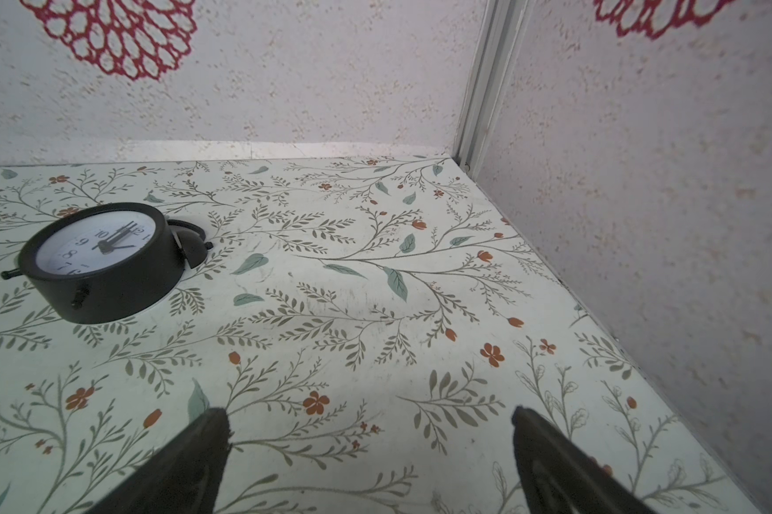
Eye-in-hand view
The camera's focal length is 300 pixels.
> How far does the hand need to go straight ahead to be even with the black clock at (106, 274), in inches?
4.3 in from the fingertips.
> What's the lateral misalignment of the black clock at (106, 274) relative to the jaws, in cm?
Close to 17.2 cm to the left.
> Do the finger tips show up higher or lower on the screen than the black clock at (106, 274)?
In the image, the finger tips appear lower than the black clock at (106, 274).
